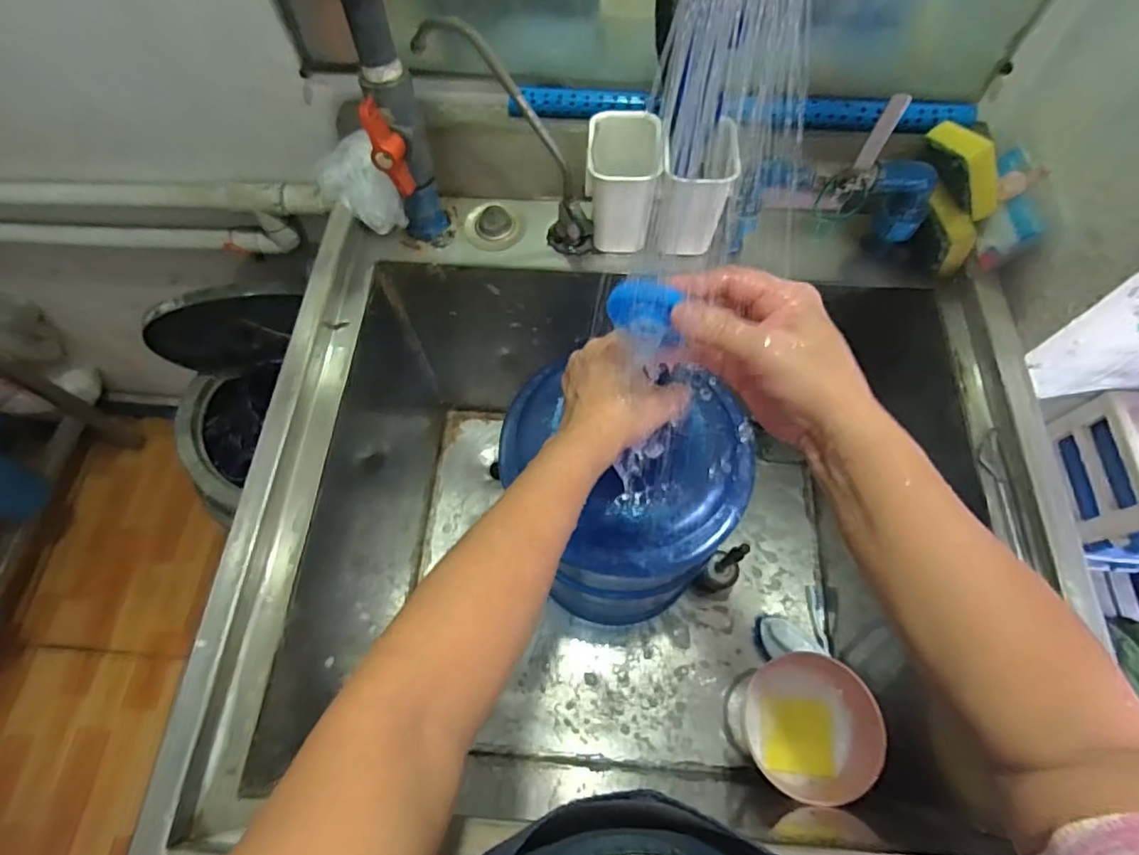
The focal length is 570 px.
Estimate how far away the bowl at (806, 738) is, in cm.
64.5
